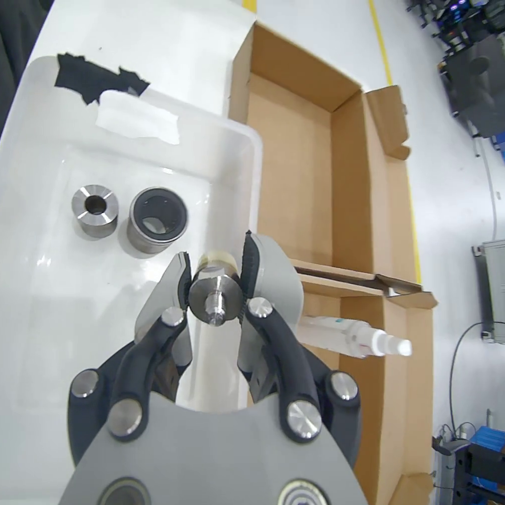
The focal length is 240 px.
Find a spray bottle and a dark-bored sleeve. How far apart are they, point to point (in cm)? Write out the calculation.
Spray bottle: pixel (353, 340), depth ≈ 24.8 cm
Dark-bored sleeve: pixel (158, 219), depth ≈ 24.5 cm
Gap in the image plane ≈ 24.0 cm
Depth gap = 24.8 − 24.5 = 0.3 cm
Total distance = √(gap in the image plane² + depth gap²) = √(24.0² + 0.3²) = 24.0 cm
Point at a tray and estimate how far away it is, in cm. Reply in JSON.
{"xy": [253, 145], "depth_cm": 23.5}
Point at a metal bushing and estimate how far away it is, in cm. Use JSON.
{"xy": [95, 210], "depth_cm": 22.2}
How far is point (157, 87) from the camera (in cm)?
30.8
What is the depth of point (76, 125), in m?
0.233
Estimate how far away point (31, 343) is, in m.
0.216
